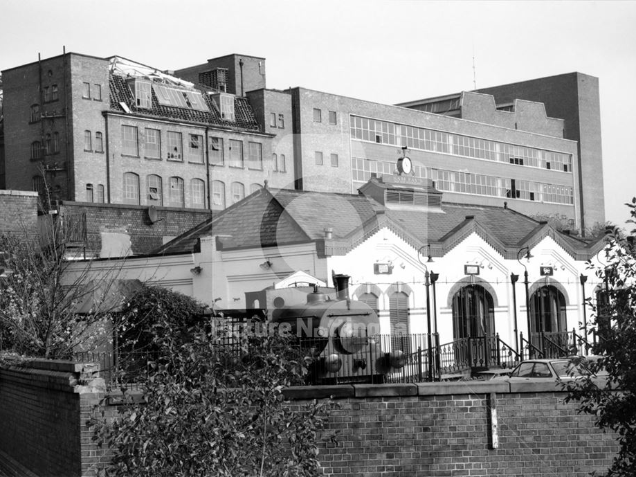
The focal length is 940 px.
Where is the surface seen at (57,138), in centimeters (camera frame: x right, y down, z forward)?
(-1790, -688, 6435)

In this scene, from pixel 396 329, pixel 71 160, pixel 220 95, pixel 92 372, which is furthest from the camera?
pixel 220 95

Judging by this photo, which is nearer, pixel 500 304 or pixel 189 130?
pixel 500 304

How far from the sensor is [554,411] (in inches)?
576

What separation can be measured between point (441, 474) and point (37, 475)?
6566mm

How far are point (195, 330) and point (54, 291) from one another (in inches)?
404

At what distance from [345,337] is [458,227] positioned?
1340cm

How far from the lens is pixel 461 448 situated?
14.3 m

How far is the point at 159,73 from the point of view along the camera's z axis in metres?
74.0

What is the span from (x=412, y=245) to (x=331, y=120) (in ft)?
160

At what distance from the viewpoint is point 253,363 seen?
1038cm

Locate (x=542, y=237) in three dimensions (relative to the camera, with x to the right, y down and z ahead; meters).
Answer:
(9.03, -0.03, 37.61)

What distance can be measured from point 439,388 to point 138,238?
2944 centimetres

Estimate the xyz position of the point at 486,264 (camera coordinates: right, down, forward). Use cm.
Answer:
(638, 99, 3539)

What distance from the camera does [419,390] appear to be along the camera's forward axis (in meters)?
14.2

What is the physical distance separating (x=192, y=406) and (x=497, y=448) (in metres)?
6.48

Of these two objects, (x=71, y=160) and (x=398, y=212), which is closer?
(x=398, y=212)

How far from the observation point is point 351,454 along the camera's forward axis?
13976 mm

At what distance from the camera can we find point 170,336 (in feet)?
32.9

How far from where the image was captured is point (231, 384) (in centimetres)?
1047

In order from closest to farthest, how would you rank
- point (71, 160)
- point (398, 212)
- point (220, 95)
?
point (398, 212)
point (71, 160)
point (220, 95)

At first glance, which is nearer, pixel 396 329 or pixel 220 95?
pixel 396 329

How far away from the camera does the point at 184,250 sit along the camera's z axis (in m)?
34.6
